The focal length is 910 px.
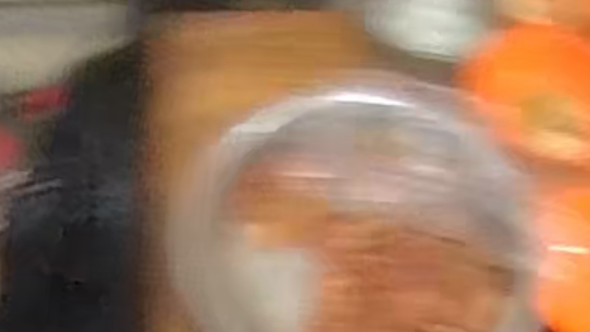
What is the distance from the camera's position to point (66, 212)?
52.17 inches

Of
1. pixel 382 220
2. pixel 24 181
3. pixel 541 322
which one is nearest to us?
pixel 541 322

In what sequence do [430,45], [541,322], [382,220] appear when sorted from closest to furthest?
[541,322] < [382,220] < [430,45]

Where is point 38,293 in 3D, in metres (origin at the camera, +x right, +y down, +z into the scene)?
(-0.376, 0.187, 1.323)

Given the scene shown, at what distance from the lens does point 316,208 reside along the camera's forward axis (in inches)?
31.45

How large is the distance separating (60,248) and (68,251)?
12mm

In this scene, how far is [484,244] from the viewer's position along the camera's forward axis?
78.1 cm

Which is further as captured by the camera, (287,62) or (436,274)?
(287,62)

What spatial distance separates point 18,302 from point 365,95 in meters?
0.741

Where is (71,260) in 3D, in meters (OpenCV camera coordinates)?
(-0.328, 0.139, 1.328)

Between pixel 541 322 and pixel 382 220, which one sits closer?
pixel 541 322

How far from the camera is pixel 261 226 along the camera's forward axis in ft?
2.612

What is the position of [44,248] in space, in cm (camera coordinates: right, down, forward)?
(-36.6, 12.0, 132.2)

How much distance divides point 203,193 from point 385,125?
7.30 inches

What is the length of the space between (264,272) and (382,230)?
108 millimetres

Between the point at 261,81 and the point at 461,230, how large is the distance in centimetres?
26.9

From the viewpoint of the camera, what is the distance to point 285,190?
804 millimetres

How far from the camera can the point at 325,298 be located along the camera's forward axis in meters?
0.780

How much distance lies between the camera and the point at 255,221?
2.617 feet

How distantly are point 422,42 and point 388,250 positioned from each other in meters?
0.217

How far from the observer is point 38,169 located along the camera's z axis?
1318 millimetres

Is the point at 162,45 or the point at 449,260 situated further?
the point at 162,45

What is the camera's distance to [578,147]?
84.6 centimetres
